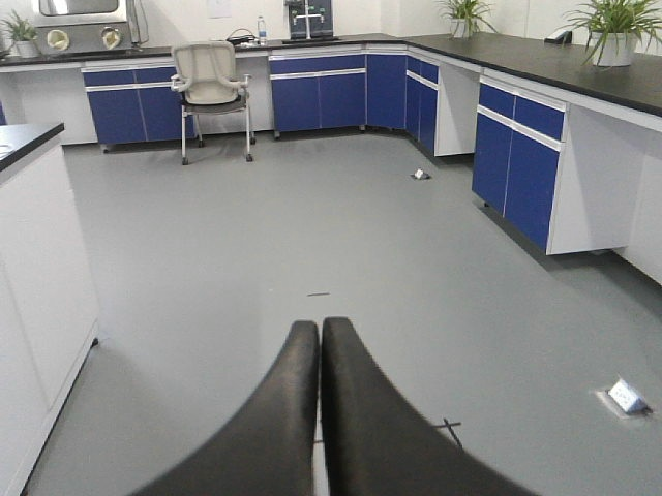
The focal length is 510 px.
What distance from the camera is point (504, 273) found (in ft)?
6.852

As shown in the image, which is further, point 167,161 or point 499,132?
point 167,161

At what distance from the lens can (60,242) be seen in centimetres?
154.6

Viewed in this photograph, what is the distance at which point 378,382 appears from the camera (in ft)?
0.297

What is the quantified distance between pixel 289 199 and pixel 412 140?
5.074ft

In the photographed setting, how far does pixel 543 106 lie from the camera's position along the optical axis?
6.447ft

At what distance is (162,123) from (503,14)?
106.30 inches

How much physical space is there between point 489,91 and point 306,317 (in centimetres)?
141.6

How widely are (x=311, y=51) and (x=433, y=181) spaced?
1617mm

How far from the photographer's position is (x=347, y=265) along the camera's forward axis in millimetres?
2221

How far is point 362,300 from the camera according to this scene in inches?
76.91

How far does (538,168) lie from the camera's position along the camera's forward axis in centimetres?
204.5

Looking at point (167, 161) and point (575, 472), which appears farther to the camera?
point (167, 161)

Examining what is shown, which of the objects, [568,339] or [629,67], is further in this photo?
[629,67]

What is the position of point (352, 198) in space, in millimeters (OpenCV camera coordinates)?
(192, -146, 2965)

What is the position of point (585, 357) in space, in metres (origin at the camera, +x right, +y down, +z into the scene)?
(0.823, 0.412, 1.590)

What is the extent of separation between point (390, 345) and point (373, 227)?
3.146 ft

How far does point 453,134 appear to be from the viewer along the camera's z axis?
3.348m

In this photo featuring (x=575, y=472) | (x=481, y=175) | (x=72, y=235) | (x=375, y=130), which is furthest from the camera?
(x=375, y=130)

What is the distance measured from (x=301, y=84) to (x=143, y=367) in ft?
9.809

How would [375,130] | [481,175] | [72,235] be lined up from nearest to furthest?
[72,235] < [481,175] < [375,130]

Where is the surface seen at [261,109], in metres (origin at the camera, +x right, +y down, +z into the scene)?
(-0.513, -1.018, 4.523)

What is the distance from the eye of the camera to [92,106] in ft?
13.301
